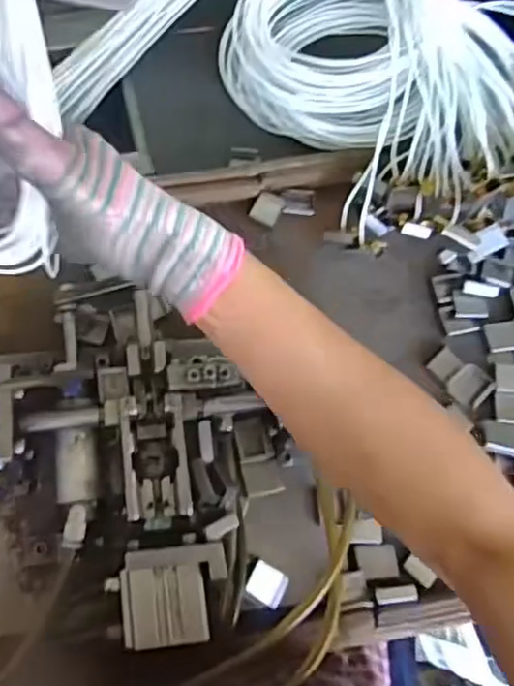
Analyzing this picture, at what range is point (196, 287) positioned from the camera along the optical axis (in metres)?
0.33

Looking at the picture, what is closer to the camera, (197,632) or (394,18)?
(197,632)

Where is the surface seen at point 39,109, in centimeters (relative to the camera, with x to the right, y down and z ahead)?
(-10.3, -11.1, 28.7)

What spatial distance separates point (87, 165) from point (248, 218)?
1.101ft

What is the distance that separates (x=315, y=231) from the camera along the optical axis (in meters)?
0.64

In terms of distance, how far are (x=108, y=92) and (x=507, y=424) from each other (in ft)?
1.70

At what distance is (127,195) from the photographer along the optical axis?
0.982ft

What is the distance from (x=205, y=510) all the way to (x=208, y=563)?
0.147 feet

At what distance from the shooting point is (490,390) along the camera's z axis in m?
0.62

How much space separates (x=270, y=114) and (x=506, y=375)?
1.105ft

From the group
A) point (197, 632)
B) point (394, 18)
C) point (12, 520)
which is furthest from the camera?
point (394, 18)

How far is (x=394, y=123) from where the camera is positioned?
60.0 centimetres

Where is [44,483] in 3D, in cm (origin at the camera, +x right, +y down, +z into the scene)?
(-17.7, 11.2, 52.2)

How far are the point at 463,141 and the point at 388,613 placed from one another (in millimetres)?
393

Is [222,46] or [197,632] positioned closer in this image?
[197,632]

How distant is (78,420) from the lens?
0.50m

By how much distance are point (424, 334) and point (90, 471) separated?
0.33m

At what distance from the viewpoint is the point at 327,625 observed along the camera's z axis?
467 millimetres

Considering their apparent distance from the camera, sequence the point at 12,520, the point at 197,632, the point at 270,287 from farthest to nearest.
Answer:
1. the point at 12,520
2. the point at 197,632
3. the point at 270,287

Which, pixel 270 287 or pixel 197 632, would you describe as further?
pixel 197 632

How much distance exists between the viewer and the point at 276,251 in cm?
62.6

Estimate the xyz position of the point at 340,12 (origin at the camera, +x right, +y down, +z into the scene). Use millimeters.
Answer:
(82, -342, 658)

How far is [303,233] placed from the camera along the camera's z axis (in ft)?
2.08
